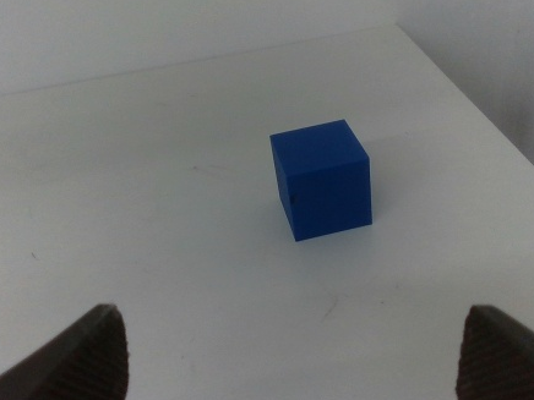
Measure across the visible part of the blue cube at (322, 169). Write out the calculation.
Actual span ≈ 6.9 cm
Edges: (313, 127), (336, 232)
Span in the image = √((336 - 313)² + (232 - 127)²) = 107 px
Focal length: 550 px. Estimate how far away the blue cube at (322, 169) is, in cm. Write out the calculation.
Depth = focal length · actual span / span in the image = 550 · 6.9 / 107 = 35.5 cm
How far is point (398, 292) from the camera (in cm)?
30.0
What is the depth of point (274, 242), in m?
0.351
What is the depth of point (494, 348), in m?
0.101
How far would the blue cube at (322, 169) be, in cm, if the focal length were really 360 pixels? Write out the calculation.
Depth = focal length · actual span / span in the image = 360 · 6.9 / 107 = 23.2 cm
